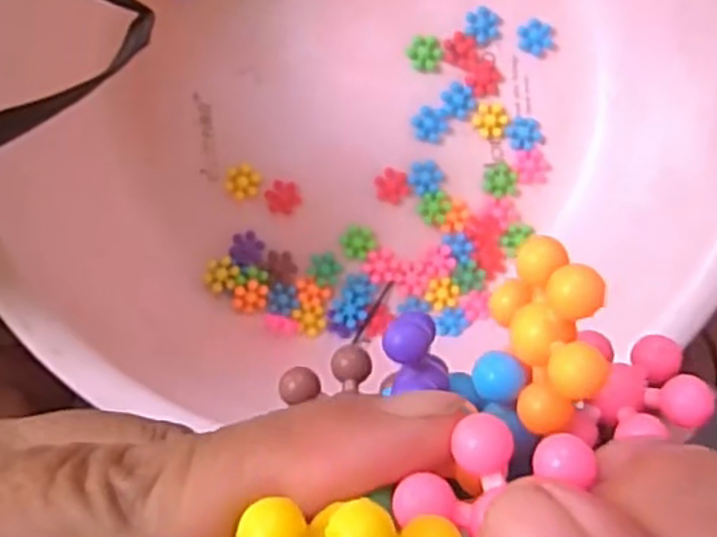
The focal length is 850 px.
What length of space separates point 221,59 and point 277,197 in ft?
0.37

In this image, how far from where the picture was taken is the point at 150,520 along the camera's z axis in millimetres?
99

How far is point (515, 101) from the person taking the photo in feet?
2.14

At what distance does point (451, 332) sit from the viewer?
0.65 m

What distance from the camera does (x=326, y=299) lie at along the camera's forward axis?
0.65m

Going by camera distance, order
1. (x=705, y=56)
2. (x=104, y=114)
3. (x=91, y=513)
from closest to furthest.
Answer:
(x=91, y=513) < (x=705, y=56) < (x=104, y=114)

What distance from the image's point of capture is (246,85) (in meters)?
0.65

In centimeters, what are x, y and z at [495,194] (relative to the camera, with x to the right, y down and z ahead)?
(10.5, -5.7, 65.0)

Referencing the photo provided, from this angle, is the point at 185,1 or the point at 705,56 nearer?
the point at 705,56

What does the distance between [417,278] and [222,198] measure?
158 millimetres

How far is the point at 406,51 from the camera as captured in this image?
63.6 cm

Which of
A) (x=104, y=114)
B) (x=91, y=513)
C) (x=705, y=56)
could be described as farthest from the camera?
(x=104, y=114)

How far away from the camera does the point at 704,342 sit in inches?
24.42

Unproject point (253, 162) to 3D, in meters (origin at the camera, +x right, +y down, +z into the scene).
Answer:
(-0.079, -0.080, 0.645)

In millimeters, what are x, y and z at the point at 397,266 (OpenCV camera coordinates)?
(30, -2, 652)

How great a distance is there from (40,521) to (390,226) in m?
0.56

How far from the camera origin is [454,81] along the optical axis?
0.64m

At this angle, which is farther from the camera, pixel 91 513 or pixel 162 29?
pixel 162 29

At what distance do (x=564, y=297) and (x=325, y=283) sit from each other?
0.54 meters

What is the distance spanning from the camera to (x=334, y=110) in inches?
25.62

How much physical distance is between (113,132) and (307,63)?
0.501 feet

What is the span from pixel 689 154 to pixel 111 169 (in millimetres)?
399

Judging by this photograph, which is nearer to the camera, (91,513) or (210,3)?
(91,513)
